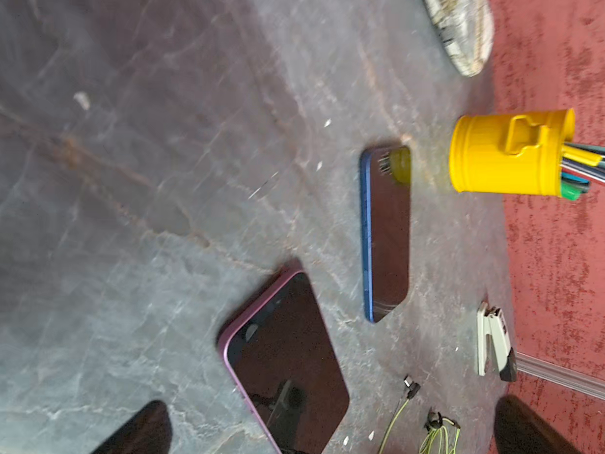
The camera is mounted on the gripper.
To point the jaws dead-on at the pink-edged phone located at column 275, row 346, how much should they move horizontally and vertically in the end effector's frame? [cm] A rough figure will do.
left: 4 cm, then down: 7 cm
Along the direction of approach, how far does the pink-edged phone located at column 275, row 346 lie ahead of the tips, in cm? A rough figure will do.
9 cm
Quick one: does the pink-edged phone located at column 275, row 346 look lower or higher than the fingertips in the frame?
higher
